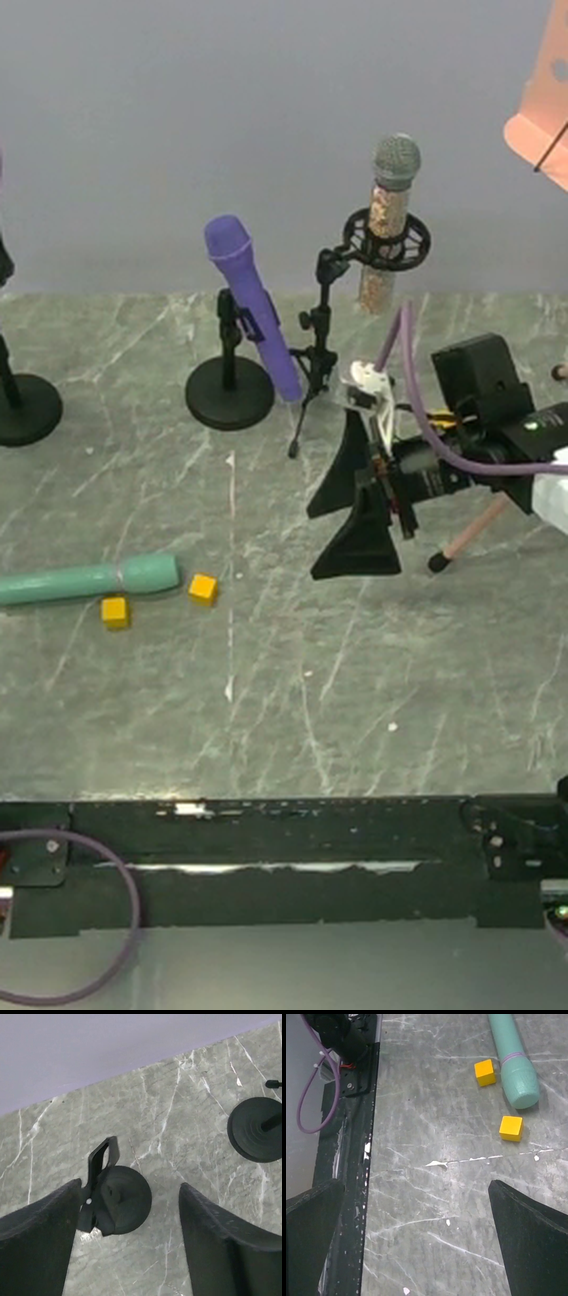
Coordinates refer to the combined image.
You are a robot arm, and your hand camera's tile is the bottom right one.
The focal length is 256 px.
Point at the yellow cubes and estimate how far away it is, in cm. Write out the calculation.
Pixel: (484, 1072)
Edges: (482, 1061), (488, 1085)
Span in pixels = √((488 - 482)² + (1085 - 1061)²) = 25 px
Physical span ≈ 3.6 cm
Depth = focal length × physical span / span in pixels = 256 × 3.6 / 25 = 36.9 cm
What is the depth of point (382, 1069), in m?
0.488
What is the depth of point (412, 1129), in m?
0.417
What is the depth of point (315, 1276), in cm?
11.6
